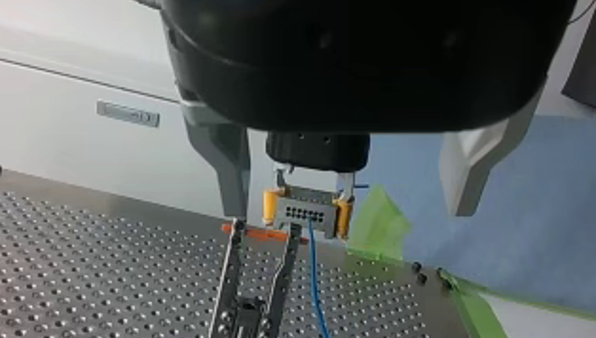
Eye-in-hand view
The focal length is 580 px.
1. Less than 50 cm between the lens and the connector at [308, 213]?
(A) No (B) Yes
(B)
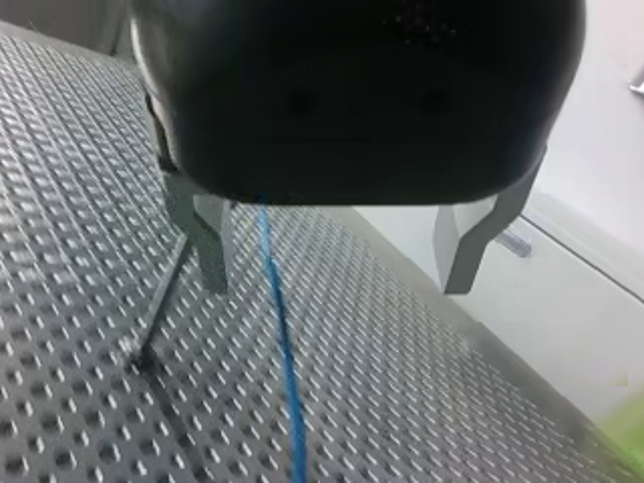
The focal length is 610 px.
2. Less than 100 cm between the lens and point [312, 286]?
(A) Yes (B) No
(A)
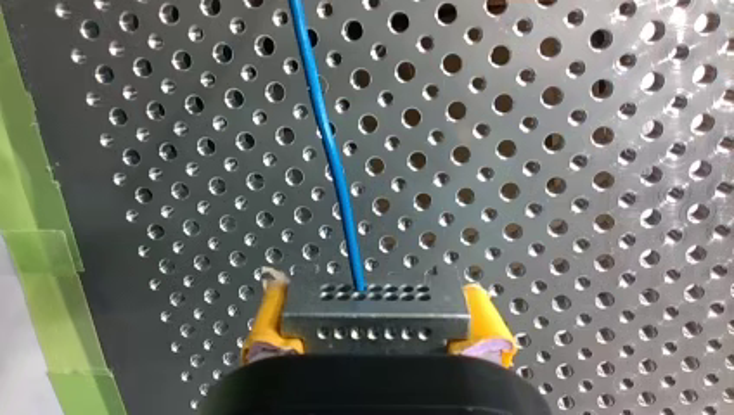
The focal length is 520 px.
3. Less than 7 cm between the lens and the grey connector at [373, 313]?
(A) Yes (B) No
(B)
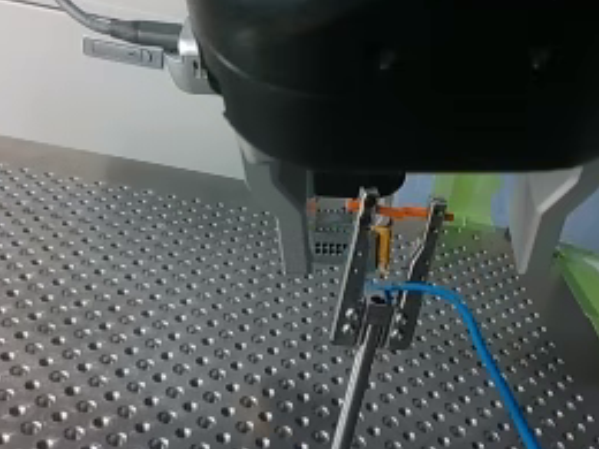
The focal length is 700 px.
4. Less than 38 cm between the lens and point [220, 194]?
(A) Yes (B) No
(B)
